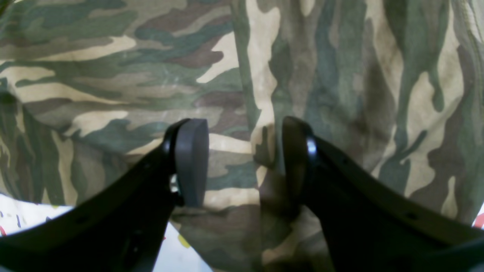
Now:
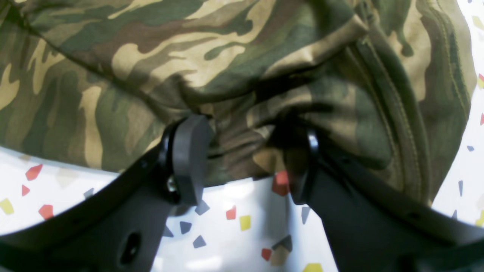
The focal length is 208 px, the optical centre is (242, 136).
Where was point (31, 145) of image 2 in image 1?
out of view
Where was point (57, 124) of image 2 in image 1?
out of view
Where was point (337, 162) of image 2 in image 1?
on the gripper
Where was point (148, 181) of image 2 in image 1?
on the gripper
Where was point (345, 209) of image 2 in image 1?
on the gripper
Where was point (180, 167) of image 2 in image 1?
moved
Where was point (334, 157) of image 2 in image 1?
on the gripper
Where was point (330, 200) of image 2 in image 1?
on the gripper
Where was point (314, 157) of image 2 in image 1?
on the gripper
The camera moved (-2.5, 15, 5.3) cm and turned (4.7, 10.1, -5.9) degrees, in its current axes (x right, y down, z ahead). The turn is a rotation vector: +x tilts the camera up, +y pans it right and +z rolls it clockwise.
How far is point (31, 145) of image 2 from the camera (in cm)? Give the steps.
Match in image 1: out of view, so can't triangulate
Depth: about 10.8 cm
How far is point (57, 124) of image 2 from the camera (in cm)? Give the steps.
Match in image 1: out of view, so can't triangulate
Depth: about 10.8 cm
